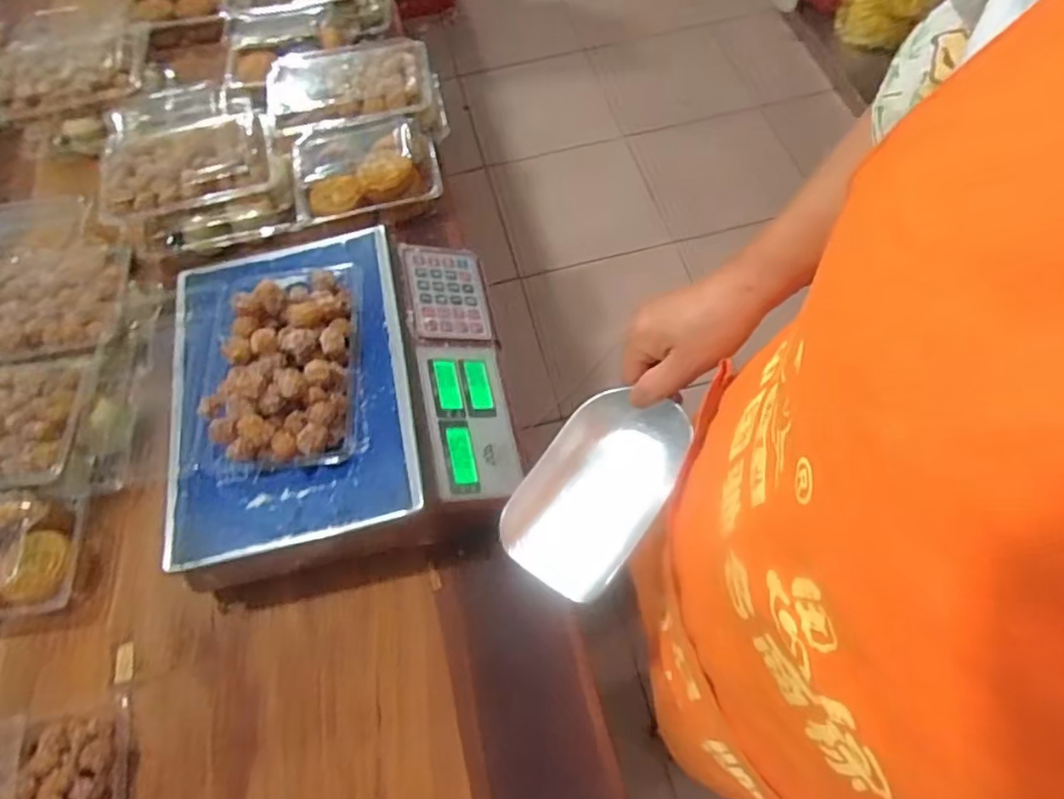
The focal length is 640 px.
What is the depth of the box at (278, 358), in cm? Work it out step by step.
Edge pixels: (281, 277), (280, 469)
True size ≈ 18.0 cm
Size in pixels = √((281 − 280)² + (469 − 277)²) = 192 px
Depth = focal length × true size / size in pixels = 640 × 18.0 / 192 = 60.0 cm
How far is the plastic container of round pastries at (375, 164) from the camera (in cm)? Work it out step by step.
Edge pixels: (294, 182), (437, 153)
True size ≈ 18.5 cm
Size in pixels = √((437 − 294)² + (182 − 153)²) = 146 px
Depth = focal length × true size / size in pixels = 640 × 18.5 / 146 = 81.1 cm
